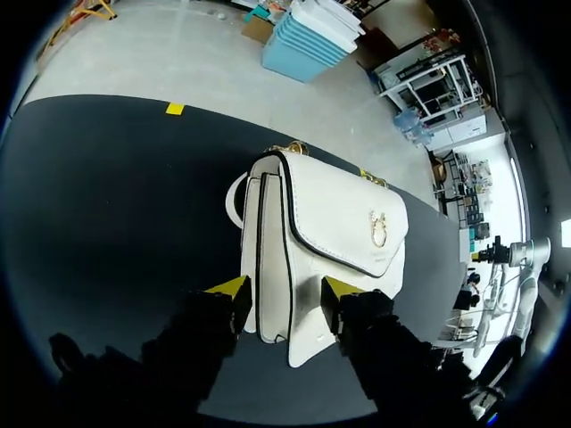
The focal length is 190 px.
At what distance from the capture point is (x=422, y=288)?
0.394 metres

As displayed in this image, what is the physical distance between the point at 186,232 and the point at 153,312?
0.075m

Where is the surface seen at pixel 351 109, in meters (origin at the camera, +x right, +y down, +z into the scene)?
(0.733, -1.136, 1.769)

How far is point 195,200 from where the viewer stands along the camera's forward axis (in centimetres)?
14.5

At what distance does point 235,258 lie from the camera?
15.6cm

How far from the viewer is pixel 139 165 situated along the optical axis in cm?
12.0

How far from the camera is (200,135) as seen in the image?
154mm

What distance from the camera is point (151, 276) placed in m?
0.114

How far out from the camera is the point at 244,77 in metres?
1.081

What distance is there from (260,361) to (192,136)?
23.0 cm

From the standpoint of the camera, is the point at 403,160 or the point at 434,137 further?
the point at 434,137

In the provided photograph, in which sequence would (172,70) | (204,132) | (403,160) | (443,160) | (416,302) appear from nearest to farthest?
(204,132) < (416,302) < (172,70) < (403,160) < (443,160)

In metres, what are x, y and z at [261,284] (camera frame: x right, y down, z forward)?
(-0.015, 0.045, 0.112)

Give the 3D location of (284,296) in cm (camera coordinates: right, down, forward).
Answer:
(-0.1, 5.3, 11.1)

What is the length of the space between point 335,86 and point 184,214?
7.249 feet

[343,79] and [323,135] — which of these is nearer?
[323,135]

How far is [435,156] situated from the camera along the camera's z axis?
385.9 cm

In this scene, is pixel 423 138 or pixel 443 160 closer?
pixel 423 138

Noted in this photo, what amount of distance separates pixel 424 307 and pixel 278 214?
1.940 feet

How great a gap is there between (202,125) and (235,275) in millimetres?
144

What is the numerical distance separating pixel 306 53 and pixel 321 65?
19.6 centimetres

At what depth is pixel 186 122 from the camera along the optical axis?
14.7 centimetres

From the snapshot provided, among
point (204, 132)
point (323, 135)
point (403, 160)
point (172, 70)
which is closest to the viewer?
point (204, 132)
